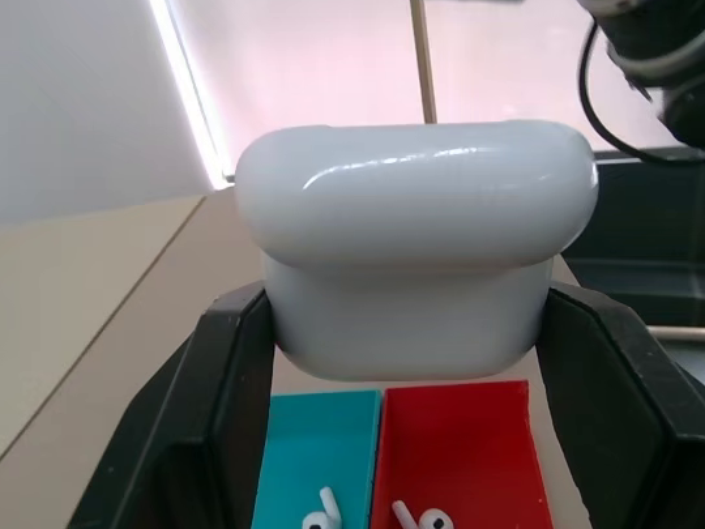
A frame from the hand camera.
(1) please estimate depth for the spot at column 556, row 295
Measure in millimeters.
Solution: ~89 mm
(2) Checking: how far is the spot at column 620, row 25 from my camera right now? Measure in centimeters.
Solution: ~25.6 cm
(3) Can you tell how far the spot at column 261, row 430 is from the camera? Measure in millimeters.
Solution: ~85 mm
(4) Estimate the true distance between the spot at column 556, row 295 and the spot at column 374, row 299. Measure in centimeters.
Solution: ~3.2 cm
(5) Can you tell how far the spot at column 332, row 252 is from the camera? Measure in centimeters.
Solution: ~7.7 cm
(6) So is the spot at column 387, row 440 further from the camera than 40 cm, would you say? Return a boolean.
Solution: false
